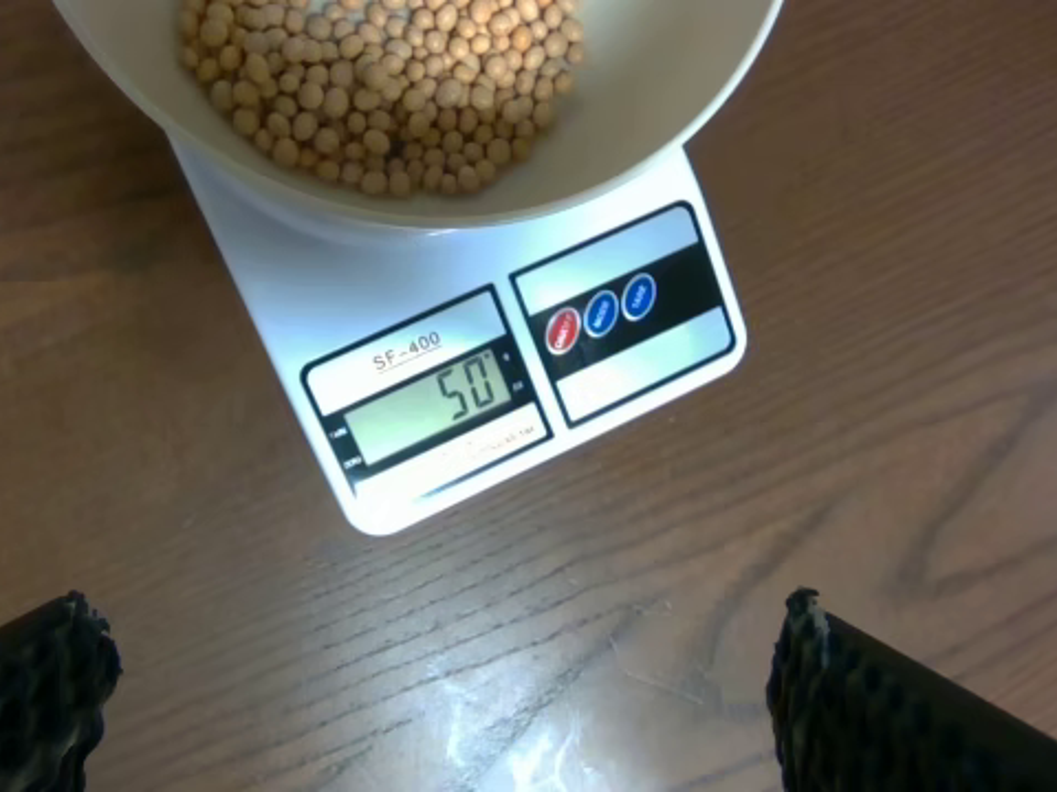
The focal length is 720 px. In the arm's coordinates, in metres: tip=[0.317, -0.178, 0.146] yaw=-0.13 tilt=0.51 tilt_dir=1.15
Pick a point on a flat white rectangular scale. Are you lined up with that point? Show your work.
Flat white rectangular scale: at (289, 287)
Spot straight below the gripper: (377, 512)
Error right in the image: about -0.028 m
Error up in the image: about 0.071 m
Image right, in the arm's axes = (cos(yaw), sin(yaw)) = (cos(-0.13), sin(-0.13)) = (0.992, -0.130)
Image up, in the arm's axes = (-sin(yaw), cos(yaw)) = (0.130, 0.992)
Move = error right * image right + error up * image up = -0.028 * (0.992, -0.130) + 0.071 * (0.130, 0.992) = (-0.019, 0.074) m
New position = tip + move = (0.317, -0.178) + (-0.019, 0.074) = (0.298, -0.104) m
Distance to move = sqrt((-0.019)^2 + 0.074^2) = 0.076 m
Lined up (within 0.02 m)? 0.076 >= 0.02, so no
